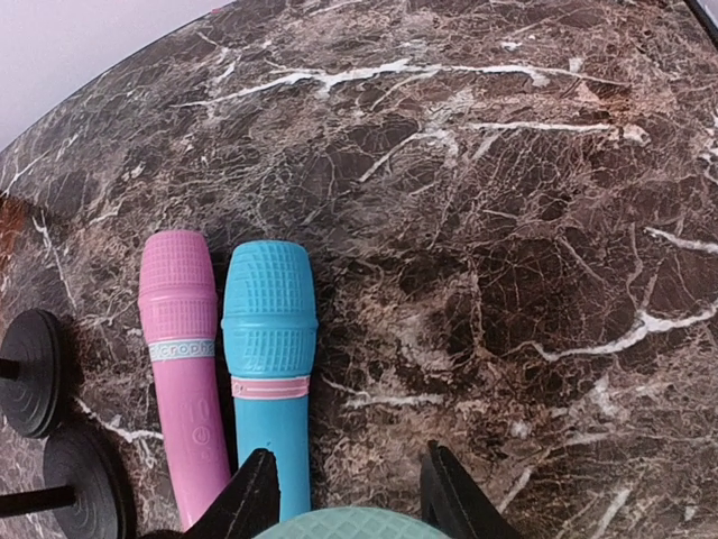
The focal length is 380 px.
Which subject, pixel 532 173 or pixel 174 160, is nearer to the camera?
pixel 532 173

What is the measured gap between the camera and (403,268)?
0.615 feet

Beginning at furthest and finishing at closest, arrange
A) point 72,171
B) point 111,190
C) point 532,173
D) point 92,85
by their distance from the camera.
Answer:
point 92,85 > point 72,171 > point 111,190 > point 532,173

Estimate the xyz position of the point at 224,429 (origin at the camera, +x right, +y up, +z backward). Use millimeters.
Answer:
(-70, -90, -198)

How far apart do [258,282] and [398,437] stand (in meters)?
0.10

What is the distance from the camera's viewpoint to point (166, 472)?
20.4 centimetres

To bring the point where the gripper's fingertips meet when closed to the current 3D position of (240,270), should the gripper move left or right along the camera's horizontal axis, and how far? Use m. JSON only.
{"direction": "left", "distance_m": 0.048}

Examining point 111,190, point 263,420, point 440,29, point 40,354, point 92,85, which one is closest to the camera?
point 263,420

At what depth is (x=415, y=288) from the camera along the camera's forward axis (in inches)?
7.22

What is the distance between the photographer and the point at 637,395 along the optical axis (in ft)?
0.45

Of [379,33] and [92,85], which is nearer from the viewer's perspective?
[379,33]

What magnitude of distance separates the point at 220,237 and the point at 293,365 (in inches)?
4.21

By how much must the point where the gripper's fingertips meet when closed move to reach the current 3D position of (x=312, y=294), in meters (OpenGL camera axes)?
(-0.017, 0.041, -0.081)

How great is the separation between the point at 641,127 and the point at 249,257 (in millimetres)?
219

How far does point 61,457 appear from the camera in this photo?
8.49 inches

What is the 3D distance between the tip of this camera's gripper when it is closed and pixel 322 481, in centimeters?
9.8

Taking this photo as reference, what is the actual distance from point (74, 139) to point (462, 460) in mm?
455

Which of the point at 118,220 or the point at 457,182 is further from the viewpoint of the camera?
the point at 118,220

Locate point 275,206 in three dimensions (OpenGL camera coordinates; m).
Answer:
(-0.043, 0.038, -0.220)

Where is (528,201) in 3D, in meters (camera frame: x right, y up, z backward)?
(0.089, 0.034, -0.174)

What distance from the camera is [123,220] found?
0.26 metres

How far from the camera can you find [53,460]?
0.22 meters

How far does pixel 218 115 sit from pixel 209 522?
0.862ft

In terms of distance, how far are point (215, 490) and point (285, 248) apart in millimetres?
127

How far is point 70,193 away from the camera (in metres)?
0.31

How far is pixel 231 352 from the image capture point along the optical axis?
161 mm

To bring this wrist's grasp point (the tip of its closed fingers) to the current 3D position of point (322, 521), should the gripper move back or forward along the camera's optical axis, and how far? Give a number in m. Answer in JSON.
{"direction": "back", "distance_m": 0.031}
